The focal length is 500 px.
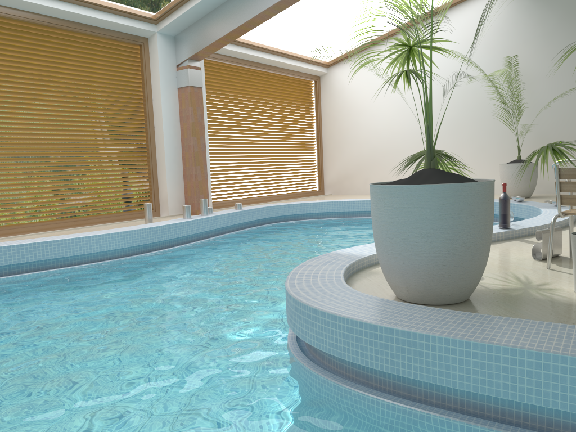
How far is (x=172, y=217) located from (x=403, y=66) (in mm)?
5390

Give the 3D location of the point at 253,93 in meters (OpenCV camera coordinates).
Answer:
(-0.76, -2.71, 10.99)

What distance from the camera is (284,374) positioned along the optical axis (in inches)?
96.9

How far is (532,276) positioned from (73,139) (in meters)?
6.70

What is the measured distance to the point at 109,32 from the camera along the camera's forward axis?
305 inches

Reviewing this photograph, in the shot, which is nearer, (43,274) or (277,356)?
(277,356)

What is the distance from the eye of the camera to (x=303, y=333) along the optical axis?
8.32 feet

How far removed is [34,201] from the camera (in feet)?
50.9

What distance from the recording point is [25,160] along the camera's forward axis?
277 inches

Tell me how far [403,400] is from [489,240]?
0.97 m

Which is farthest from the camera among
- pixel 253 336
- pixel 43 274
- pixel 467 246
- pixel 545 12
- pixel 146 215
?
pixel 545 12

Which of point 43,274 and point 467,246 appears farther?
point 43,274

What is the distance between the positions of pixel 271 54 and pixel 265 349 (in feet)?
29.2

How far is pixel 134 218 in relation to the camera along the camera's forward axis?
8.20 m

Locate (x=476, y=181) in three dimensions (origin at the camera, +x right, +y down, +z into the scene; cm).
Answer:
(99, -18, 262)

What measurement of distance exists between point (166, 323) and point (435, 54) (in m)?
9.52

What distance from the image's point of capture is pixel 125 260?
588 centimetres

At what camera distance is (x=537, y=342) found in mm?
1824

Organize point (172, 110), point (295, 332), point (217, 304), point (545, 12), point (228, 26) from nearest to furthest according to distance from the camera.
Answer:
point (295, 332), point (217, 304), point (228, 26), point (172, 110), point (545, 12)

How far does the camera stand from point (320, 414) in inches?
80.7

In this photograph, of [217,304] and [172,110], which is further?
[172,110]

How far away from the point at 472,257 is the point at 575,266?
0.68m

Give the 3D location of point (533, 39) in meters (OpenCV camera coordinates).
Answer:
(4.79, -3.45, 9.73)
